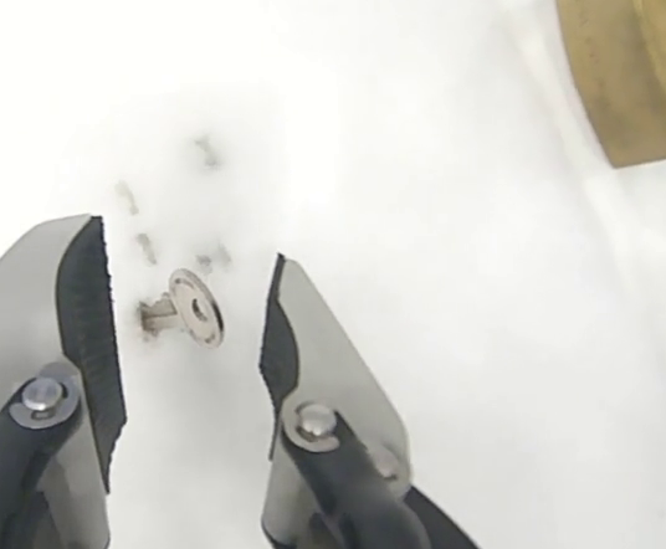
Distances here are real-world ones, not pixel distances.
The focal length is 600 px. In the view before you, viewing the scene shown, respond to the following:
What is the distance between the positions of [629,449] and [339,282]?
0.273 ft

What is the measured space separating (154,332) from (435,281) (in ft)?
0.237

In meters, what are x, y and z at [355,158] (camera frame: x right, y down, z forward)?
(0.005, -0.029, 0.152)

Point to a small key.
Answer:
(183, 309)

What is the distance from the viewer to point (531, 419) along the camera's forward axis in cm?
16.1

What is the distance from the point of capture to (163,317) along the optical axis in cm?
15.1

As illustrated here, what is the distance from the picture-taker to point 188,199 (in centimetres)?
14.9

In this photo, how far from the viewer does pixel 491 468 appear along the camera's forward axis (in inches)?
6.34

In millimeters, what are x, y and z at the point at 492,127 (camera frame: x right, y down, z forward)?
(38, -36, 155)

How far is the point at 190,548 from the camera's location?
0.510ft

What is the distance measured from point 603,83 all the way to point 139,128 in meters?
0.109

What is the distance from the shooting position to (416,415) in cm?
15.8

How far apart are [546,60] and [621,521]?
0.116m

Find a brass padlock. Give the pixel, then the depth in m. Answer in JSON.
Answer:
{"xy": [645, 60], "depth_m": 0.130}

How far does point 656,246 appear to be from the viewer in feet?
0.529

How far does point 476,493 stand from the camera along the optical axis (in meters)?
0.161
